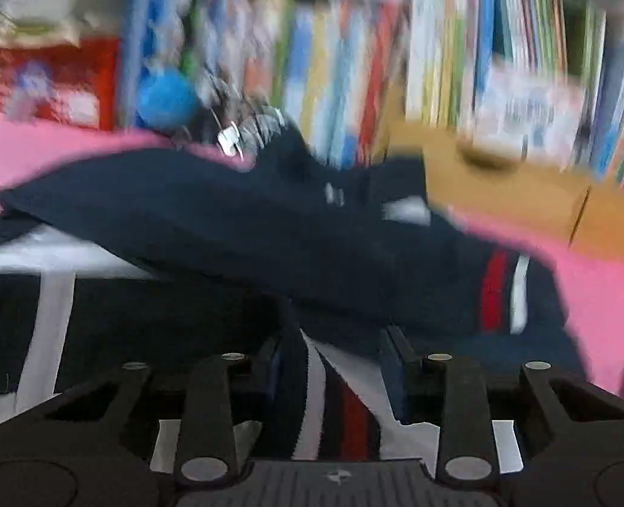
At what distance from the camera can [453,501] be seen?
5.0 centimetres

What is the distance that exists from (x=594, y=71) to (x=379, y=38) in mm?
257

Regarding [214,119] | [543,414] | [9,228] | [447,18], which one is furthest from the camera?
[214,119]

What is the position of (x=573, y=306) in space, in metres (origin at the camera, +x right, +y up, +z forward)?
(0.226, -0.049, 0.343)

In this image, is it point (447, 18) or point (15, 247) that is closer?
point (15, 247)

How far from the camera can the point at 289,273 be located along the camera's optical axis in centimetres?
27.8

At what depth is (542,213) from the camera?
0.45m

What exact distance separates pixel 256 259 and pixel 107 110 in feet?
1.33

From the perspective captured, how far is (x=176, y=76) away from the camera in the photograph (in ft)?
1.62

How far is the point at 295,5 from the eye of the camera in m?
0.49

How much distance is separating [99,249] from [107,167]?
0.412 feet

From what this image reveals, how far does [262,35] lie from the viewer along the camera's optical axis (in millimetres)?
505

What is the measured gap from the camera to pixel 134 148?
42.7 centimetres

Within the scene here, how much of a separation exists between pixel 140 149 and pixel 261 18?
223 mm

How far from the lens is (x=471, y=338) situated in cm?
25.1

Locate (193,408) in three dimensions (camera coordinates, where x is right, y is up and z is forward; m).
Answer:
(-0.021, -0.028, 0.076)

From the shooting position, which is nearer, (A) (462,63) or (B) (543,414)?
(B) (543,414)

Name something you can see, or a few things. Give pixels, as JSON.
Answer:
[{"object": "red-and-white striped hem", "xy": [341, 412]}]
